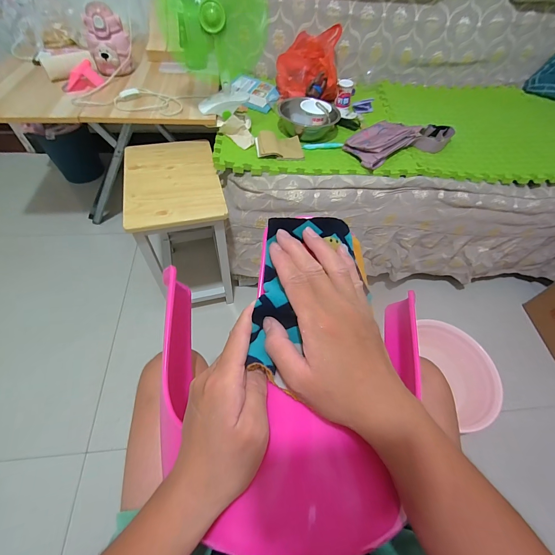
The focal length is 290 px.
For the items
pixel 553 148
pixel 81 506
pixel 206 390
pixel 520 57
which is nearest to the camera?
pixel 206 390

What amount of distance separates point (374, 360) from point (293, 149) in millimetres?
755

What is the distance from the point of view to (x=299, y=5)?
988mm

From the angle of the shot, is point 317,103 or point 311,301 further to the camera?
point 317,103

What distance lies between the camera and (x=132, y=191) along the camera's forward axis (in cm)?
71.1

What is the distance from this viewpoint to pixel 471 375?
2.990ft

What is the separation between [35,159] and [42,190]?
1.263ft

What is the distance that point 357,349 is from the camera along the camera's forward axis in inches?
7.92

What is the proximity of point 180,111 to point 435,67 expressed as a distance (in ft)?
3.57

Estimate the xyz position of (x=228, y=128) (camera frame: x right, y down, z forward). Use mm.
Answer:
(-139, -427, 826)

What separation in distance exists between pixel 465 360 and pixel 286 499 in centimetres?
91.9

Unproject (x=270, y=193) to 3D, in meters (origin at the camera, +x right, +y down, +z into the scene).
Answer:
(-0.019, -0.220, 0.754)

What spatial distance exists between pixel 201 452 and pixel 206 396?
3.4 cm

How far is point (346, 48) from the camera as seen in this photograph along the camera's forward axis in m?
1.10

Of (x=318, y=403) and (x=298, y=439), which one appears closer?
(x=318, y=403)

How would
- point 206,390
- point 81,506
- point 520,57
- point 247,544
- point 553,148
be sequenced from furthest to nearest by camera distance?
point 520,57 → point 553,148 → point 81,506 → point 247,544 → point 206,390

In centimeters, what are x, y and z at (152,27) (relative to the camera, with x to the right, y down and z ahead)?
(-45.0, -90.4, 103.9)

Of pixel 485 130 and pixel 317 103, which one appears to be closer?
pixel 317 103

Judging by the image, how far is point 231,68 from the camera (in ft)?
3.52

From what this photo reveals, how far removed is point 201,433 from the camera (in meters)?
0.19

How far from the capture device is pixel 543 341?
105.8 centimetres

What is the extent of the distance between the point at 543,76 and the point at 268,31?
120.6 centimetres

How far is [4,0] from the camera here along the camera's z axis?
1057 mm
